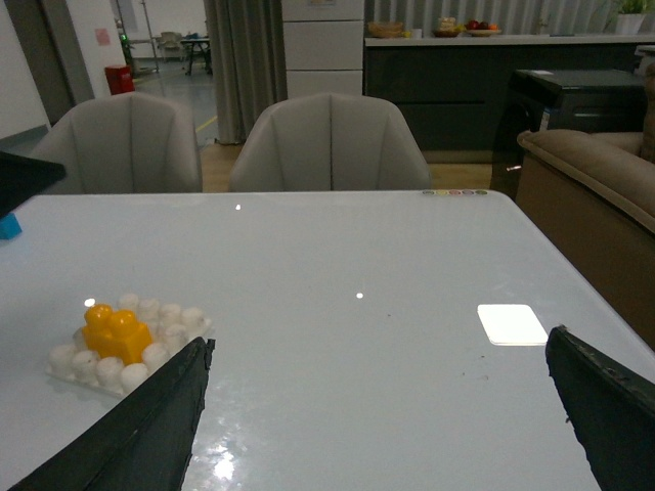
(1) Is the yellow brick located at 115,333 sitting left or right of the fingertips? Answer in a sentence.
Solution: In this image, the yellow brick located at 115,333 sits on the gripper's left.
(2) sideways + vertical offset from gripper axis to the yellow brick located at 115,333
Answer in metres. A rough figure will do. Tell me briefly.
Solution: Shift 0.23 metres left and 0.22 metres down.
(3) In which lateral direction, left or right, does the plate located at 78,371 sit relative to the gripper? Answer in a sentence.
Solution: To reach the plate located at 78,371, the hand has to go left.
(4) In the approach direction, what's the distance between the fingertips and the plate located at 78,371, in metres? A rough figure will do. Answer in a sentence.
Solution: The approach-axis offset between the TCP and the plate located at 78,371 is 0.22 metres.
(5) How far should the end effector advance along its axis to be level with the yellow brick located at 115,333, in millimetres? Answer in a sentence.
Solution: Moving straight along its axis, the tool tip reaches the level of the yellow brick located at 115,333 after 244 millimetres.
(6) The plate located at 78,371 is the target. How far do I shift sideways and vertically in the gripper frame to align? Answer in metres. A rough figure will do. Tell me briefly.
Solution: It's 0.27 metres left and 0.25 metres down.
